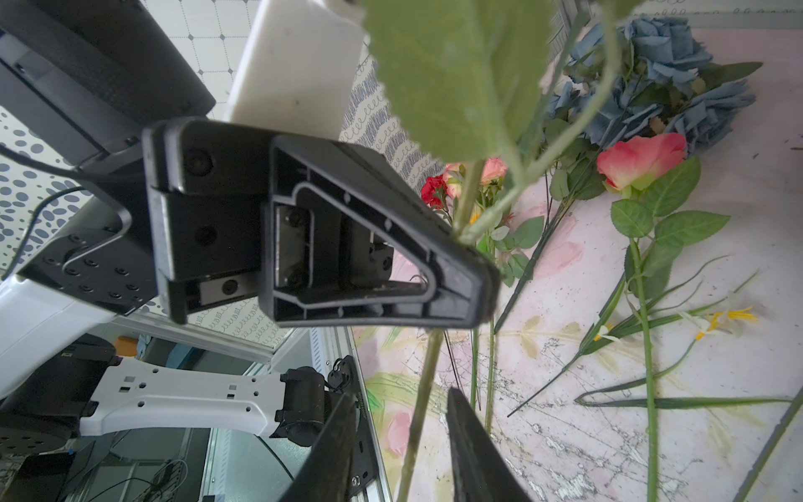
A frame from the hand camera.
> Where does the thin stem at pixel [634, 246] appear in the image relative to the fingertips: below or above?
Above.
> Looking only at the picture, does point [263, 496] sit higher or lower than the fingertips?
Lower.
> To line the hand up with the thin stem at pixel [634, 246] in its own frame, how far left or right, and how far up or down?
25.2 cm right / 4.7 cm down.
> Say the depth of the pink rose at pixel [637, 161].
30.4 cm.
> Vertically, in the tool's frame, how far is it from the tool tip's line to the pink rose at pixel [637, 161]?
2.8 cm up.
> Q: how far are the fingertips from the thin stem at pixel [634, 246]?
33.0 cm.
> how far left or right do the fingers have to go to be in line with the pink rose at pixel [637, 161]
25.7 cm right.
